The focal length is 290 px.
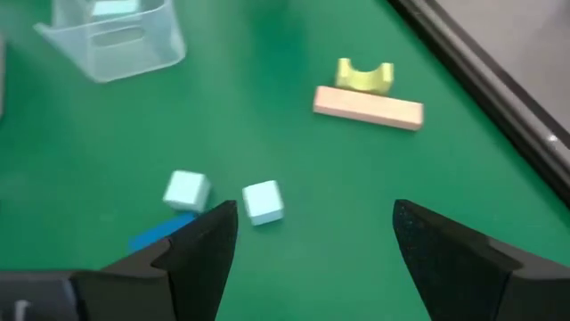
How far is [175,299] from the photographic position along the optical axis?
60 millimetres

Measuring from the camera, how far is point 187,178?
0.266 m

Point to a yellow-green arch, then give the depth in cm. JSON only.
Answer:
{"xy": [364, 76], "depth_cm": 34.5}

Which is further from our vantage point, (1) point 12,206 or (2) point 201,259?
(1) point 12,206

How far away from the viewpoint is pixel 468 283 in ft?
0.219

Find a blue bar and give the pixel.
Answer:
(160,234)

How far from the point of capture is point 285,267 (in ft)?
0.848

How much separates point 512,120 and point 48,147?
51.7 cm

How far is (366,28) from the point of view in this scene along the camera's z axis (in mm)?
408

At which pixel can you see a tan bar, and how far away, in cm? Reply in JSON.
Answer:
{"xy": [369, 106], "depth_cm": 32.6}

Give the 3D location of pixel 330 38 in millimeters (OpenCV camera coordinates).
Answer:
(62, -171, 398)

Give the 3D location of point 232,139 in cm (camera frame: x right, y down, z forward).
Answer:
(-6.0, -2.5, 32.1)

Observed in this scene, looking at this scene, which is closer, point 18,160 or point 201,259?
point 201,259

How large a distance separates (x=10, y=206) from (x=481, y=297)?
386 millimetres

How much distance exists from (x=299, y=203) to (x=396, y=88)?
7.70 inches

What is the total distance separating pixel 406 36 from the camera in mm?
402

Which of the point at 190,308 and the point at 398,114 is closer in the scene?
the point at 190,308

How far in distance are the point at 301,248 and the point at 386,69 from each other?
0.220 metres

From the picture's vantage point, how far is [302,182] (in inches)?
11.71

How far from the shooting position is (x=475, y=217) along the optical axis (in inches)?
11.06
